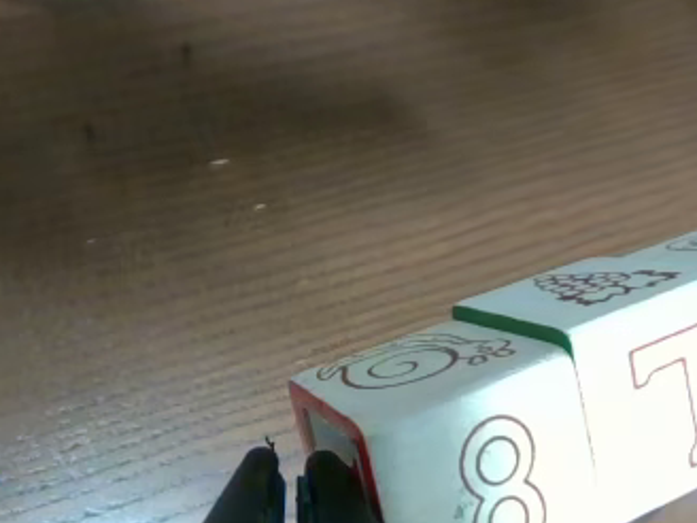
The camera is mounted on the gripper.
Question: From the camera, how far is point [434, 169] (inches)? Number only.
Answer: 9.2

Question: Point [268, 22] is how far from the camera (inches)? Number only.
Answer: 8.5

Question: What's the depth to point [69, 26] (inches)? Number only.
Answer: 7.5

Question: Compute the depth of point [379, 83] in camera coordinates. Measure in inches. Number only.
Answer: 9.0

